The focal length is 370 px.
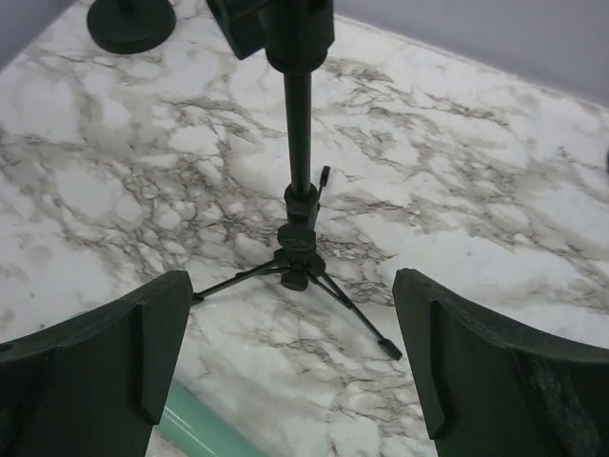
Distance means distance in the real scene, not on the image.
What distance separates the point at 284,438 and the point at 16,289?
0.282 m

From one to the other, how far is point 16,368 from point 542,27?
531 millimetres

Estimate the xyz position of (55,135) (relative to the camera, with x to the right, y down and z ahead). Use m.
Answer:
(-0.282, -0.106, 0.414)

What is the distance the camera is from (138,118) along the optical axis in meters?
0.425

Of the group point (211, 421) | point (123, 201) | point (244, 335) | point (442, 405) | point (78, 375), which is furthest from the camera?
point (123, 201)

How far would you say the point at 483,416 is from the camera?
76mm

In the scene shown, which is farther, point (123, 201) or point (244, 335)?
point (123, 201)

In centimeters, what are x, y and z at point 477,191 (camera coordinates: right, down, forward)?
(18.1, -4.1, 39.6)

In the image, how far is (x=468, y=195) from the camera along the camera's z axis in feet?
1.293

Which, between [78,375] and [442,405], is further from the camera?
[442,405]

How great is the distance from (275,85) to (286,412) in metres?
0.355

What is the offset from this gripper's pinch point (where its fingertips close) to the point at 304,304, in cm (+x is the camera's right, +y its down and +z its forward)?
(0.3, 4.8, 19.7)

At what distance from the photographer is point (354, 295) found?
13.78 inches

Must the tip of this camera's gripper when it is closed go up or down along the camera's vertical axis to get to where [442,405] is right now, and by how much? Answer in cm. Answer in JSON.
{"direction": "down", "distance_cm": 2.7}

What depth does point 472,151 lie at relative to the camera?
0.416 meters

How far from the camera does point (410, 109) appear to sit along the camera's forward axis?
0.438 m

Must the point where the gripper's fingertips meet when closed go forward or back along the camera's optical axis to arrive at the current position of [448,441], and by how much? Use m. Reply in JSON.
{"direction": "back", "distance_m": 0.053}

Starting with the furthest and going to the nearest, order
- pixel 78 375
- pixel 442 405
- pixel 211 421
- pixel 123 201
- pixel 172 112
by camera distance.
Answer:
pixel 172 112 → pixel 123 201 → pixel 211 421 → pixel 442 405 → pixel 78 375

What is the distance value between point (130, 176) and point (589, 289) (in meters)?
0.475

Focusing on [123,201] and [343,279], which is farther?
[123,201]

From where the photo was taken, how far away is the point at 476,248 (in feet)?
1.216

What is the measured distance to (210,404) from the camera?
1.022ft

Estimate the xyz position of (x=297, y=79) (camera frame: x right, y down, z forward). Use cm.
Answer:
(-0.3, -5.3, 13.1)

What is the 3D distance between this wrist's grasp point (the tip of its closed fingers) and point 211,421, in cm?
19.6

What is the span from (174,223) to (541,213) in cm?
37.9

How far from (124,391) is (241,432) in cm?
24.3

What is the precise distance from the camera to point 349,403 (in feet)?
1.030
